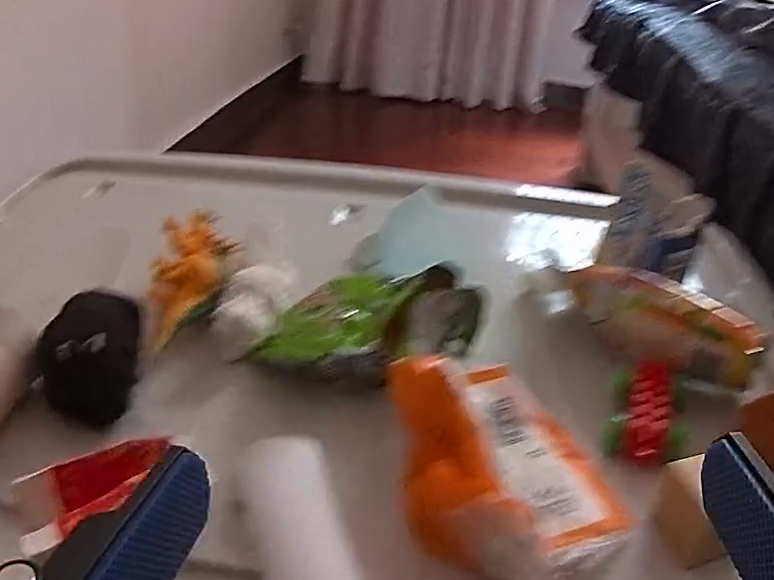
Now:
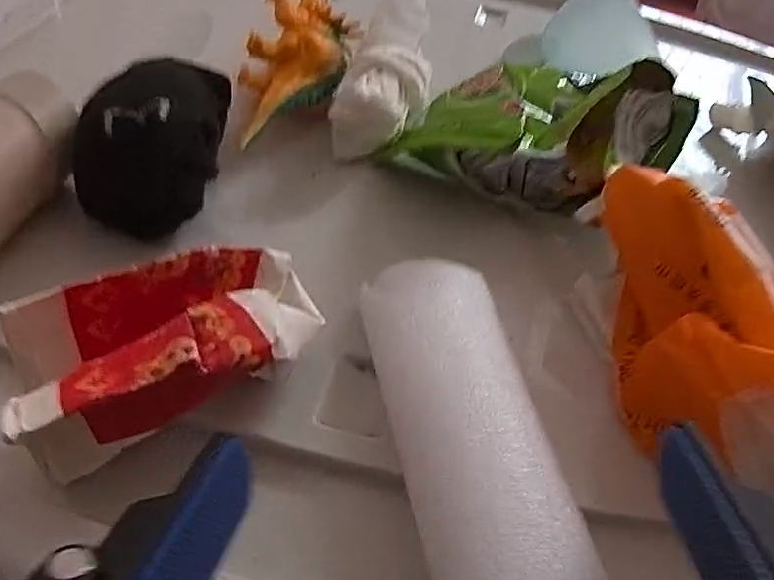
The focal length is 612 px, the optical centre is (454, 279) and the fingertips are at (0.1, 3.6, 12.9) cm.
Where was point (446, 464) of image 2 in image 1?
[284, 562]
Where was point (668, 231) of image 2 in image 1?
[431, 403]
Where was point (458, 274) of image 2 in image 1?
[301, 444]
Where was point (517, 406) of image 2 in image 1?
[333, 527]
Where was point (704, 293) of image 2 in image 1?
[454, 444]
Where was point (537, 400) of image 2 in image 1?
[349, 522]
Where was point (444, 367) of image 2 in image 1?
[287, 506]
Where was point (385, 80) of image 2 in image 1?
[250, 300]
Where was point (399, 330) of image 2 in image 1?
[260, 485]
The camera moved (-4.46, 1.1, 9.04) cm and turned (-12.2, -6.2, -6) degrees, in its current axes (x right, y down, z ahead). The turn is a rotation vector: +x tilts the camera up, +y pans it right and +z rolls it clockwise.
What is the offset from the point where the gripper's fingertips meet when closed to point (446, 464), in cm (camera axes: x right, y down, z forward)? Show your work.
Same point in image 1: (284, 562)
Lens distortion: too large to triangulate
Depth ≈ 12.9 cm
Right of the camera = (x − centre x) × depth ÷ focal length = (446 − 454) × 12.9 ÷ 612 = -0.2 cm
Down from the camera = (y − centre y) × depth ÷ focal length = (464 − 279) × 12.9 ÷ 612 = 3.9 cm
From the fingertips = (right, down, depth) − fingertips = (-0.2, 3.9, 12.9) − (0.1, 3.6, 12.9) = (-0.3, 0.3, 0.0) cm
Is that point where the fingertips would close? yes
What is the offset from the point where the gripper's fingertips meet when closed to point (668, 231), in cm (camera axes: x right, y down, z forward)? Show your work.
Same point in image 1: (431, 403)
Lens distortion: small
With the camera's turn undone = (431, 403) rotated by (12.2, 6.2, 6) degrees = (491, 272)
Disparity in x = 491 − 668 = -177 px
Pixels from centre = 491 − 454 = 37 px
Depth = (focal length × move right − pixels from centre × move ahead) ÷ disparity = (612 × (-4.46) − 37 × 9.04) ÷ (-177) = (-2729.52 − 334.48) ÷ (-177) = -3064 ÷ (-177) = 17.3 cm
Right of the camera ≈ 6.3 cm
Down from the camera ≈ -1.4 cm
From the fingertips = (right, down, depth) − fingertips = (6.3, -1.4, 17.3) − (0.1, 3.6, 12.9) = (6.2, -5.0, 4.4) cm
Is that point where the fingertips would close? no
